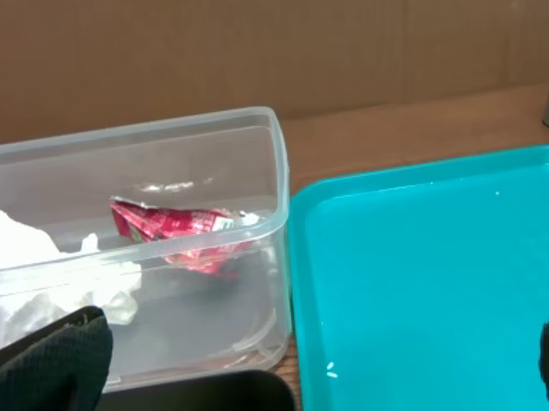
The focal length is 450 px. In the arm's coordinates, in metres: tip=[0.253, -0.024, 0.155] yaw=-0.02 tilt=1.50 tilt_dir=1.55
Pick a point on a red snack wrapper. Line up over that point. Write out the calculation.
Red snack wrapper: pixel (147, 222)
Where the gripper would land: below the image
Offset right in the image ≈ -0.159 m
Offset up in the image ≈ 0.234 m
Image right, in the arm's axes = (cos(yaw), sin(yaw)) = (cos(-0.02), sin(-0.02)) = (1.000, -0.020)
Image up, in the arm's axes = (-sin(yaw), cos(yaw)) = (0.020, 1.000)
Move = offset right × image right + offset up × image up = -0.159 × (1.000, -0.020) + 0.234 × (0.020, 1.000) = (-0.154, 0.237) m
Goal = tip + move = (0.253, -0.024) + (-0.154, 0.237) = (0.099, 0.213) m
Length of the move = √((-0.154)² + 0.237²) = 0.283 m
Lined up before the move (within 0.02 m)? 0.283 ≥ 0.02, so no
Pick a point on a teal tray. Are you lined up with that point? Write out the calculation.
Teal tray: pixel (448, 249)
Where the gripper would land: below the image
Offset right in the image ≈ 0.083 m
Offset up in the image ≈ 0.217 m
Image right, in the arm's axes = (cos(yaw), sin(yaw)) = (cos(-0.02), sin(-0.02)) = (1.000, -0.020)
Image up, in the arm's axes = (-sin(yaw), cos(yaw)) = (0.020, 1.000)
Move = offset right × image right + offset up × image up = 0.083 × (1.000, -0.020) + 0.217 × (0.020, 1.000) = (0.087, 0.215) m
Goal = tip + move = (0.253, -0.024) + (0.087, 0.215) = (0.340, 0.191) m
Length of the move = √(0.087² + 0.215²) = 0.232 m
Lined up (within 0.02 m)? 0.232 ≥ 0.02, so no
